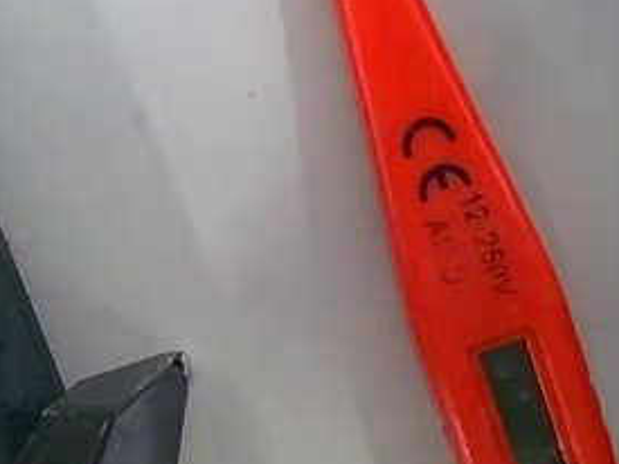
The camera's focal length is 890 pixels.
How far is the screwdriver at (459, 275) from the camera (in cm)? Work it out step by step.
Actual size ~ 1.5 cm
Edge pixels: (403, 294), (544, 247)
Apparent size = sqrt((544 - 403)**2 + (294 - 247)**2) = 149 px
Distance from the camera = focal length * actual size / apparent size = 890 * 1.5 / 149 = 9.0 cm
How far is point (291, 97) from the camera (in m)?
0.096
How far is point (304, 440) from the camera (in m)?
0.103
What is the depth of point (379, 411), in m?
0.104
